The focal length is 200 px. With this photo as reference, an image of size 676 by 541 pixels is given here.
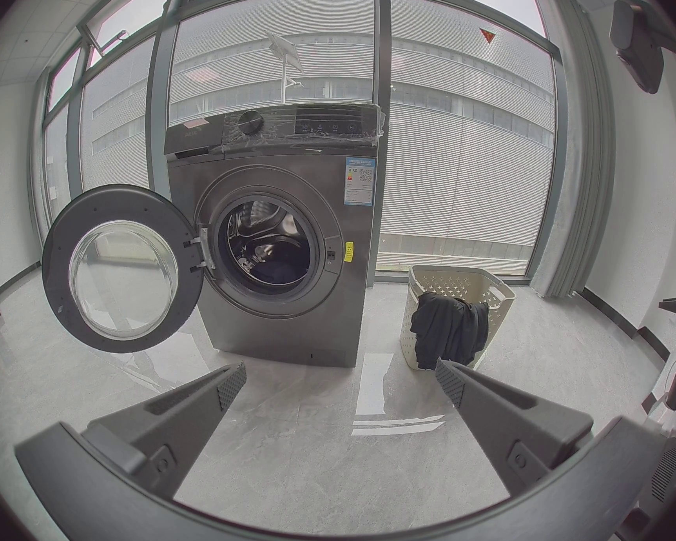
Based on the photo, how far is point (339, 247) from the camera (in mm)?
527

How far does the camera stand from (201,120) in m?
0.384

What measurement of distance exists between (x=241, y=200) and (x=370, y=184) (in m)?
0.332

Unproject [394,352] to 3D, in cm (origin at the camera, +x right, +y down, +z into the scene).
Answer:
(24.1, 35.6, 82.7)

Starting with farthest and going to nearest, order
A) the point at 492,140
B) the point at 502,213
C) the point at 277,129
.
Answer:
the point at 502,213 → the point at 492,140 → the point at 277,129

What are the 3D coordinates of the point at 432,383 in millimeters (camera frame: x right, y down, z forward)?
(359, 436, 675)

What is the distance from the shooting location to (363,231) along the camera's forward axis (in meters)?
0.504

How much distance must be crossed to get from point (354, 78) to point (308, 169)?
978mm

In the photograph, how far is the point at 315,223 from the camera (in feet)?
1.670

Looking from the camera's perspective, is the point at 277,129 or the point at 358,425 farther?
the point at 358,425

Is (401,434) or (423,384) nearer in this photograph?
(401,434)

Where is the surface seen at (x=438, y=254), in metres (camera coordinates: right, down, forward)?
(0.736, -0.113, 1.394)

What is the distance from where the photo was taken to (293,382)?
68.3 centimetres

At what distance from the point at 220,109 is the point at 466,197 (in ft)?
5.678

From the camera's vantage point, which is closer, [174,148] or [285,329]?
[174,148]

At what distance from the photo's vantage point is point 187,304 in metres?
0.526

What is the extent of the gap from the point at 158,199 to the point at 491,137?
1.757 metres

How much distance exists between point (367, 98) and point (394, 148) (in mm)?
337

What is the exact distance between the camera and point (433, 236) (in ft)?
4.371

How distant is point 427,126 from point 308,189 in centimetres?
106.9

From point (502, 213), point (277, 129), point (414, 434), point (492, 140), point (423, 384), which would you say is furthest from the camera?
point (502, 213)

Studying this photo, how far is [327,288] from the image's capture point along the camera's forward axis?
58.5 centimetres

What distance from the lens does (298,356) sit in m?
0.722
